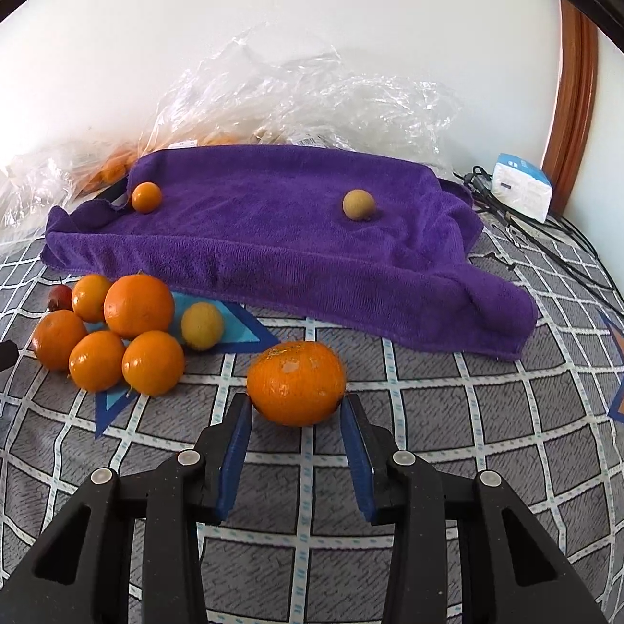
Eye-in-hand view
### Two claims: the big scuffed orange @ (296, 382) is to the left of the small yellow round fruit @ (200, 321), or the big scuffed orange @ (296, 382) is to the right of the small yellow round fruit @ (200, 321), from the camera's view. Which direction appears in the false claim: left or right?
left

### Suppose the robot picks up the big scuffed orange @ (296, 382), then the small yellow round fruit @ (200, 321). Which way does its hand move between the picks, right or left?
left

